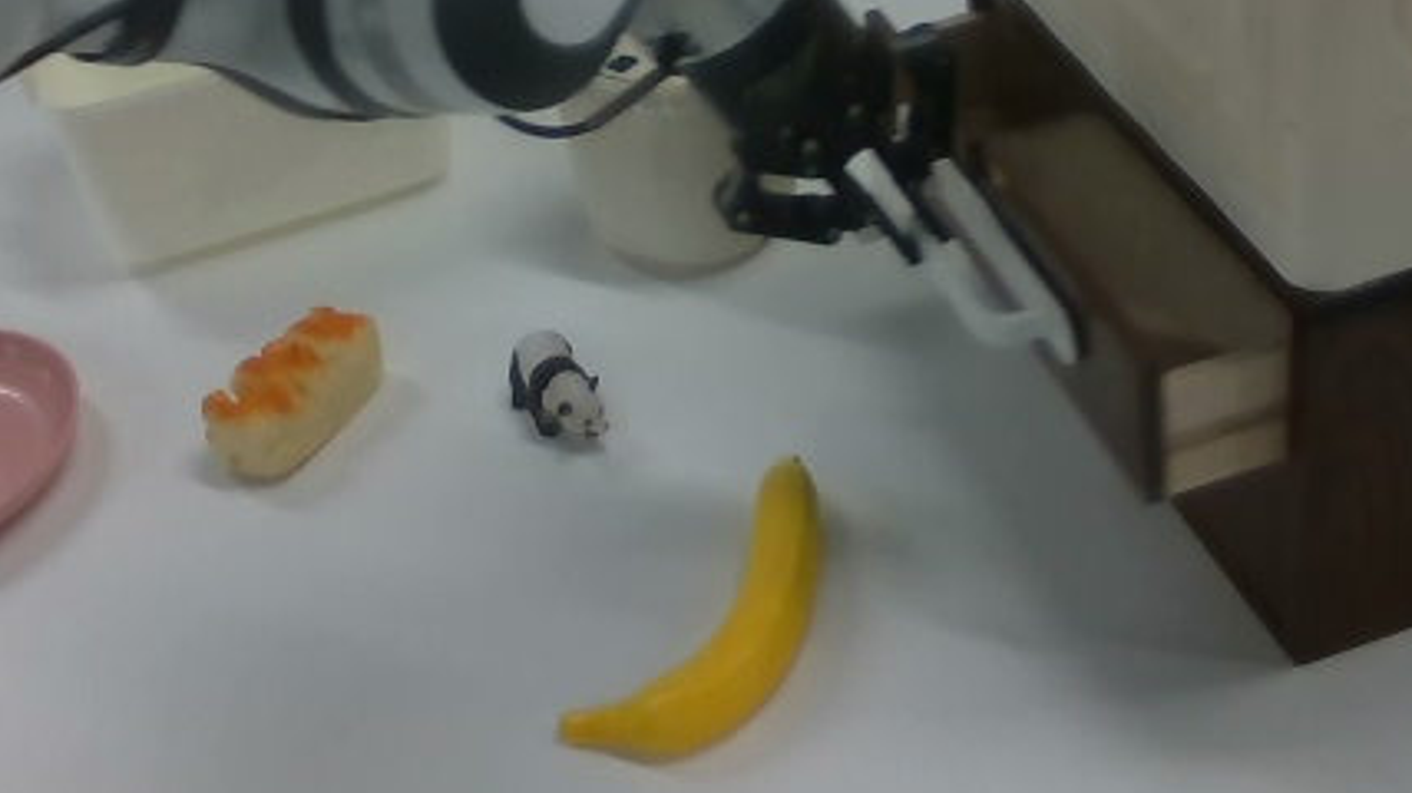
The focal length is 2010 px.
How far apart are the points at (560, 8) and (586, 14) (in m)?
0.01
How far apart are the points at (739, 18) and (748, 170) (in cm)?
10.4
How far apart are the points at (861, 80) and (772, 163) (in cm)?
5.4
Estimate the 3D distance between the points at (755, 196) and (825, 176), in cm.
3.3
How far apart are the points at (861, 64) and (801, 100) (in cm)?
4.6
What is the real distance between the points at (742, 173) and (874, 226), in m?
0.07
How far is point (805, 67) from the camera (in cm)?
84.4
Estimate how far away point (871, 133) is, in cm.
89.6
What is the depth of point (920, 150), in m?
0.92
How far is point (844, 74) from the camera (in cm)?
85.7
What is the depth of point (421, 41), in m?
0.72
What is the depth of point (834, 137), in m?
0.90
